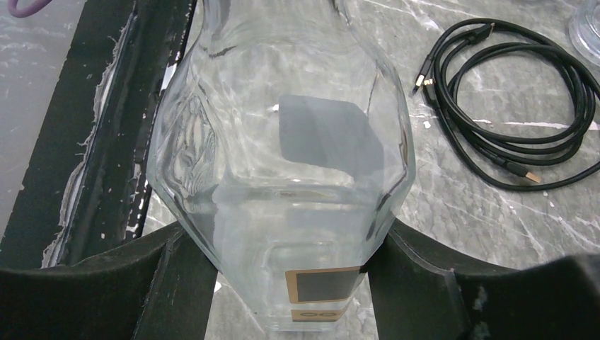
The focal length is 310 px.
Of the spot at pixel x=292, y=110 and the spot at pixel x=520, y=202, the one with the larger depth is the spot at pixel x=520, y=202.
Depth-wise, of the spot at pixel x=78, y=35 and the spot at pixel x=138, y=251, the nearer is the spot at pixel x=138, y=251.
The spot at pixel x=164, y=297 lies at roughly eight centimetres from the camera.
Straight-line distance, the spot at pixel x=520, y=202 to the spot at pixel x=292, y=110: twenty-nine centimetres.
